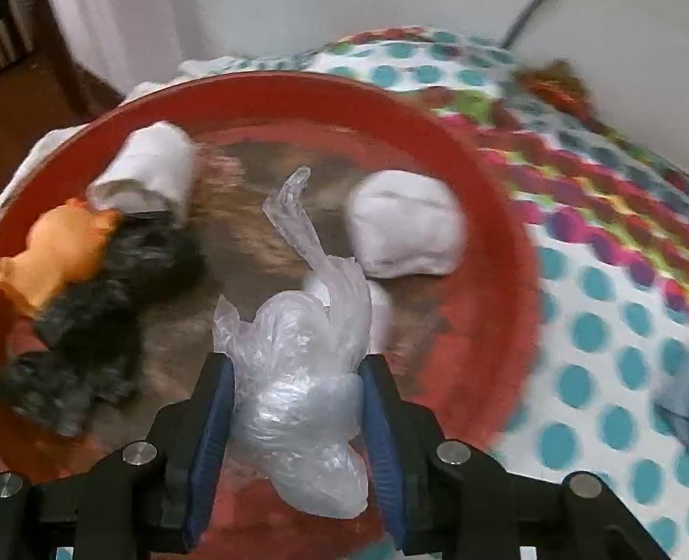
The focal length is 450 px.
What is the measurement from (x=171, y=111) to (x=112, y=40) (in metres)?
1.062

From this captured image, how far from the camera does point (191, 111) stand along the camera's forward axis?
31.7cm

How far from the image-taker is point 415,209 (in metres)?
0.224

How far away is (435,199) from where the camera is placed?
0.748 ft

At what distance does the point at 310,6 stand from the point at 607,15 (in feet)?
1.223

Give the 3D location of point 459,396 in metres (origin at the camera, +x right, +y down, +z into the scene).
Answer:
(0.056, 0.056, 0.209)

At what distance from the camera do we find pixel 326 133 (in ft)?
1.061

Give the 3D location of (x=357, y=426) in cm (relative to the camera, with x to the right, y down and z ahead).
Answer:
(0.4, 3.7, 11.0)

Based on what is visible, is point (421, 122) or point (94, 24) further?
point (94, 24)

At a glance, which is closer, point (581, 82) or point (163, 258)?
point (163, 258)

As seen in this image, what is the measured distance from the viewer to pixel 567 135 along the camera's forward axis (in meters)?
0.326

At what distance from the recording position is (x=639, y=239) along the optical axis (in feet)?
0.870

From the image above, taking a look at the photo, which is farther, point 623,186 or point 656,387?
point 623,186

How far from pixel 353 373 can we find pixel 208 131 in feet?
0.903

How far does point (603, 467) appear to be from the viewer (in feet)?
0.606

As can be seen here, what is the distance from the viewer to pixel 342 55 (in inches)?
14.33

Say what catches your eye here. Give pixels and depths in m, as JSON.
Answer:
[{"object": "dotted cloth", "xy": [591, 282], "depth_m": 0.246}]

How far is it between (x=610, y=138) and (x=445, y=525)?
1.211ft
